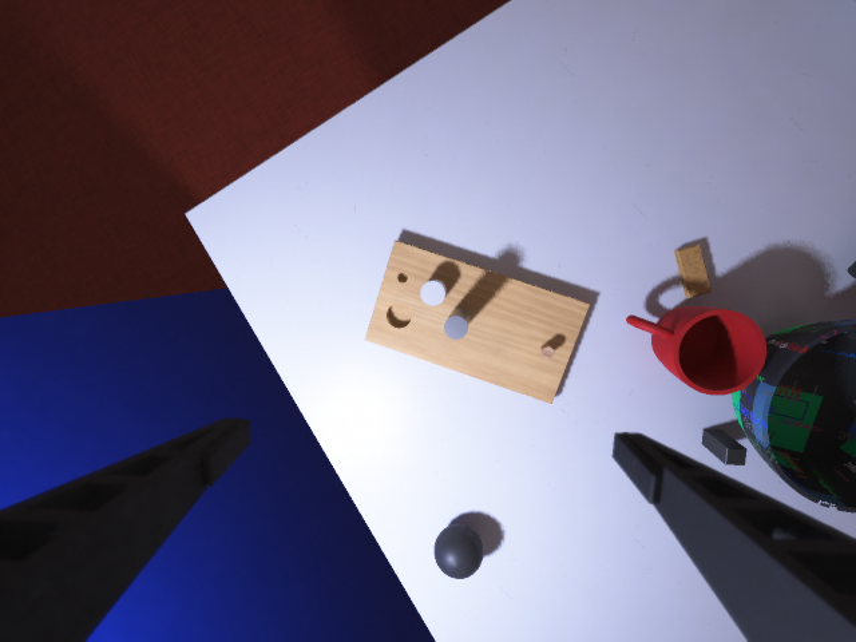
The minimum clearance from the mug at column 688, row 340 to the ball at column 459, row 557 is 27.6 cm.
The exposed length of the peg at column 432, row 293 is 2.6 cm.
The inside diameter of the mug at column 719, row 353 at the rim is 7.1 cm.
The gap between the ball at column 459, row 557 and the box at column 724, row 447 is 26.5 cm.
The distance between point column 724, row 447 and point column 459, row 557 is 29.4 cm.
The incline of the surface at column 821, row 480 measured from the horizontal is 79 degrees.
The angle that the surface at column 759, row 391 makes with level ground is 85 degrees.
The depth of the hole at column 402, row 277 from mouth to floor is 0.9 cm.
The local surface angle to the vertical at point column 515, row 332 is 90 degrees.
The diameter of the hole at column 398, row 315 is 2.8 cm.
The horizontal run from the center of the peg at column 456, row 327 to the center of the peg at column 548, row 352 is 9.8 cm.
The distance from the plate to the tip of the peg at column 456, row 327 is 6.6 cm.
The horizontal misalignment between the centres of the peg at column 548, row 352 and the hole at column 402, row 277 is 17.3 cm.
